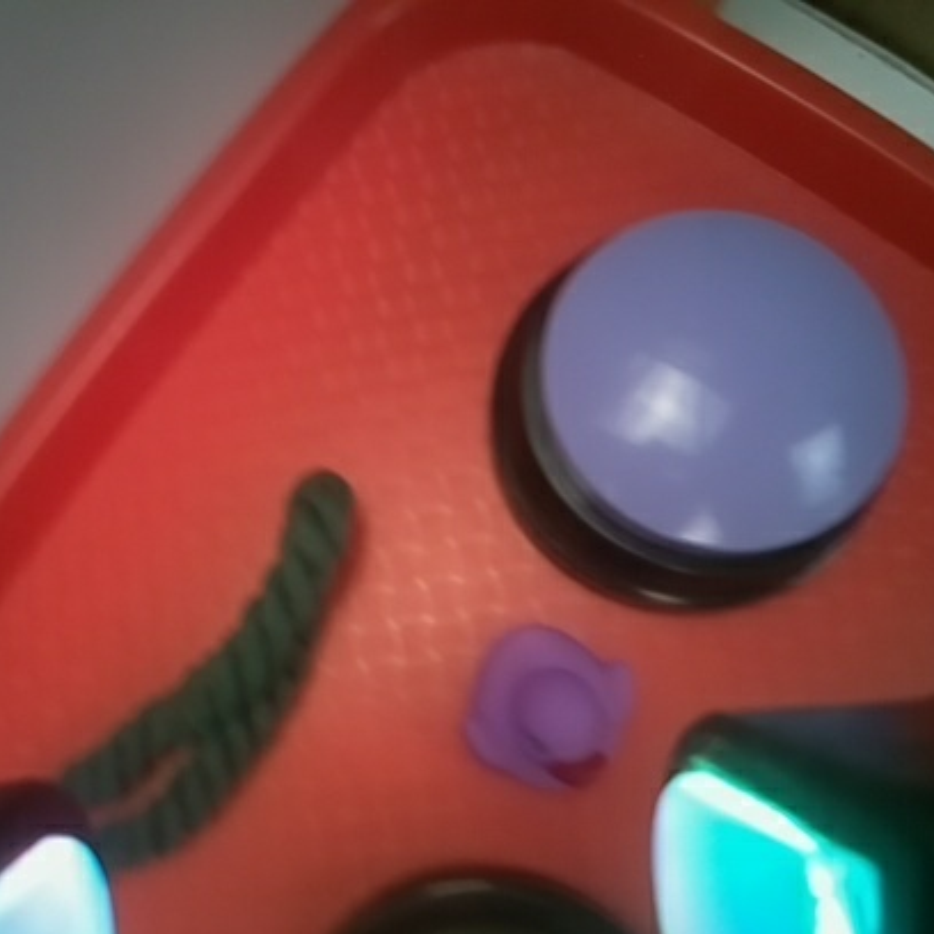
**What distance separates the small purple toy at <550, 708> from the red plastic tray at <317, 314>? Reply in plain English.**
The distance of the small purple toy at <550, 708> from the red plastic tray at <317, 314> is about 4.2in.

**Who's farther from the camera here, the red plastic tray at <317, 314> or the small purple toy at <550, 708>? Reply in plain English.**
Of the red plastic tray at <317, 314> and the small purple toy at <550, 708>, the one sitting further away is the red plastic tray.

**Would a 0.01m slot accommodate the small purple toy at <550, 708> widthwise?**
No.

